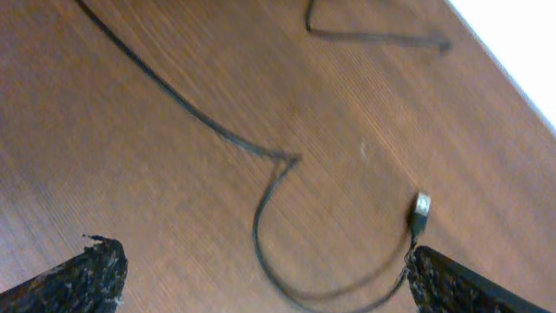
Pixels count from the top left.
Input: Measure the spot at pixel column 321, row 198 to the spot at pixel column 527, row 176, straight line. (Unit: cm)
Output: About 20.1 cm
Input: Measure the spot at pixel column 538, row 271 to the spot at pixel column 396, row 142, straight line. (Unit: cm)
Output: About 17.7 cm
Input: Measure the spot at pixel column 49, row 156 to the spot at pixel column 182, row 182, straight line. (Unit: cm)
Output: About 10.0 cm
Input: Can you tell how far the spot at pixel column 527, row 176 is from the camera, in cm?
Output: About 28.0 cm
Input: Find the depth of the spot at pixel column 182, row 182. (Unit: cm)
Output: About 23.2 cm
